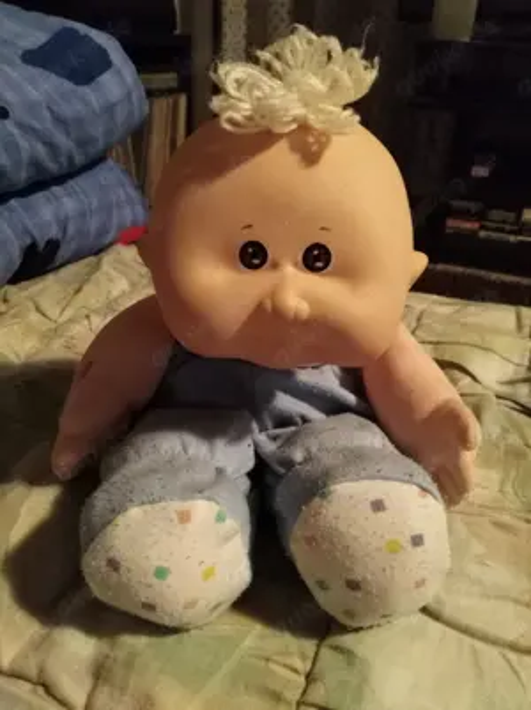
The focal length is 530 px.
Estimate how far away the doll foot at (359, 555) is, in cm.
26.4
